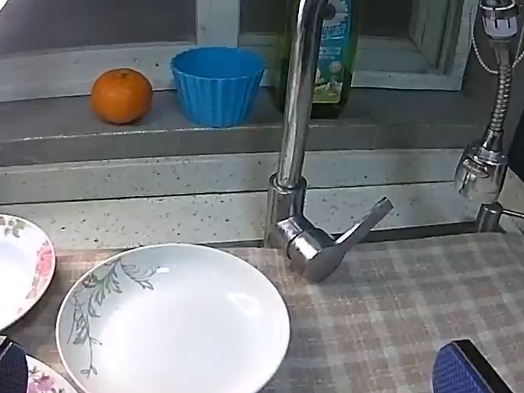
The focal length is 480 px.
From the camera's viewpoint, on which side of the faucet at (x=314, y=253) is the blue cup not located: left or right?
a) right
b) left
a) right

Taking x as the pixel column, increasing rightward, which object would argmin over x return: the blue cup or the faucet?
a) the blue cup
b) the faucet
a) the blue cup

